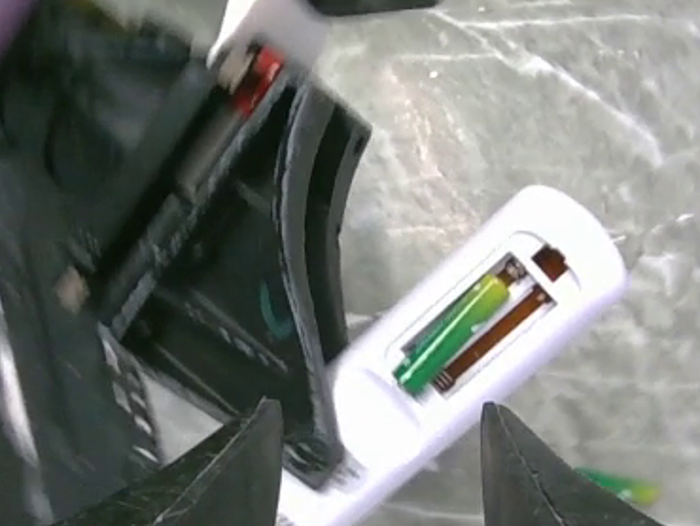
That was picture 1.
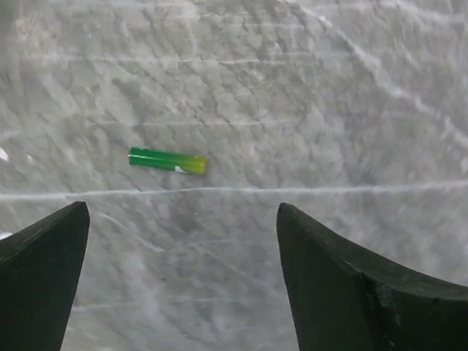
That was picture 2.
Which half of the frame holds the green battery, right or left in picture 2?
Left.

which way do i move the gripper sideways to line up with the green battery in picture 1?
Right.

